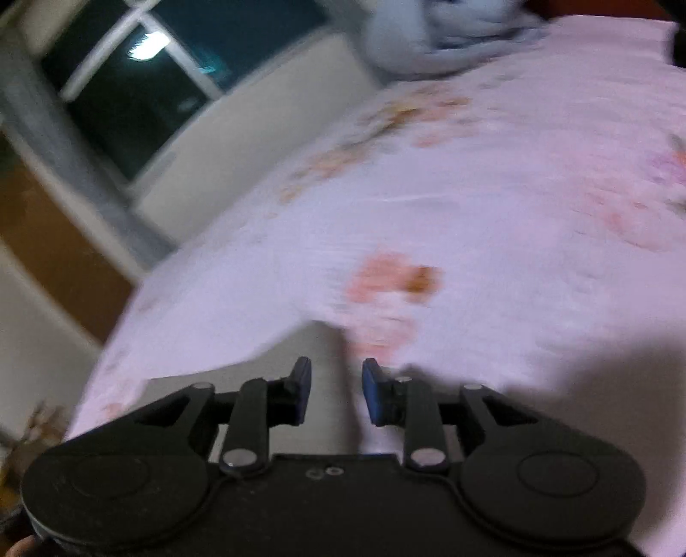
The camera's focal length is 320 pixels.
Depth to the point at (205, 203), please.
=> 1702 mm
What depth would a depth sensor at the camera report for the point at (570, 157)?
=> 185 mm
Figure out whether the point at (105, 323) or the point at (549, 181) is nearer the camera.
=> the point at (549, 181)
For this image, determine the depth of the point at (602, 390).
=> 91 mm
